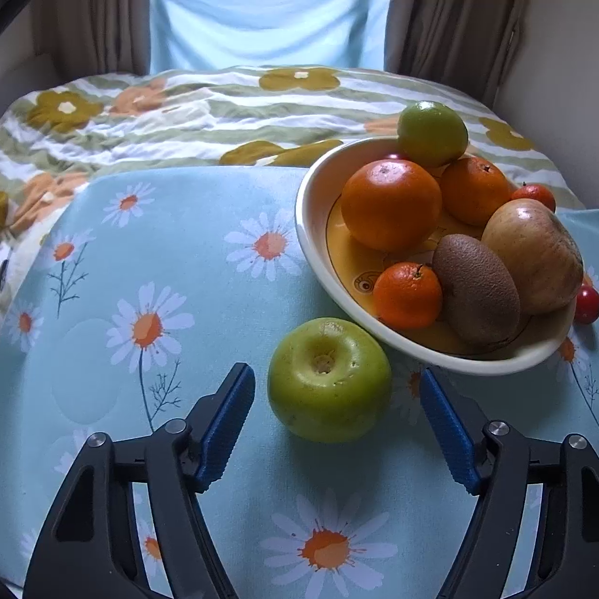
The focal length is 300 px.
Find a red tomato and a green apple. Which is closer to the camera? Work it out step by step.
Red tomato: pixel (588, 299), depth ≈ 17.0 cm
Green apple: pixel (328, 372), depth ≈ 10.4 cm
Depths: 10.4 < 17.0
Closer to the camera: green apple
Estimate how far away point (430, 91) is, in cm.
83.3
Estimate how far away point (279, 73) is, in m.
0.775
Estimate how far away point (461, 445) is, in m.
0.070
